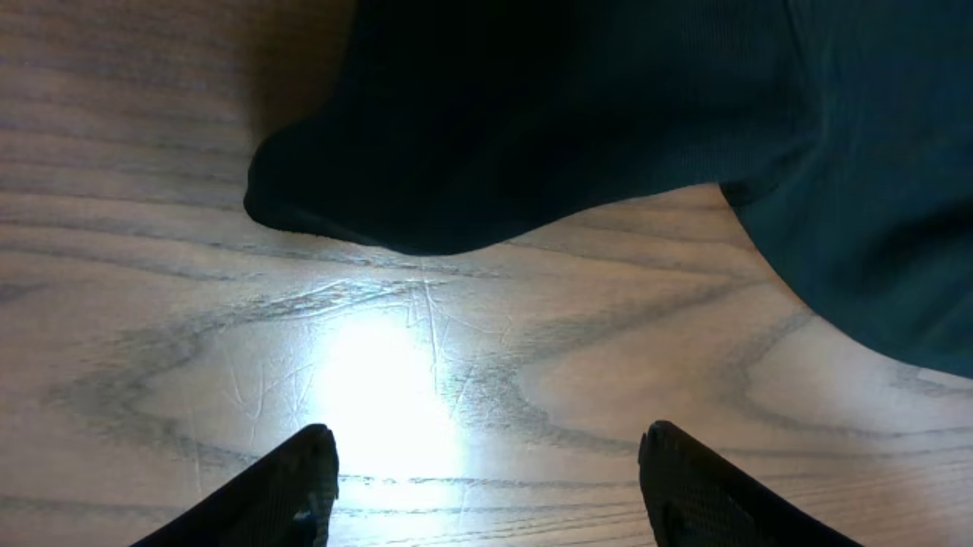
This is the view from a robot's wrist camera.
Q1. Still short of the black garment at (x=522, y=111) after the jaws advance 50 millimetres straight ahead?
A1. yes

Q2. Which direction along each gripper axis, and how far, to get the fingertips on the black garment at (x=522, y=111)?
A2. right 10 millimetres, then up 53 millimetres, then forward 72 millimetres

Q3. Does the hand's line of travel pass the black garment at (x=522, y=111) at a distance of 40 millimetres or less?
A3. no

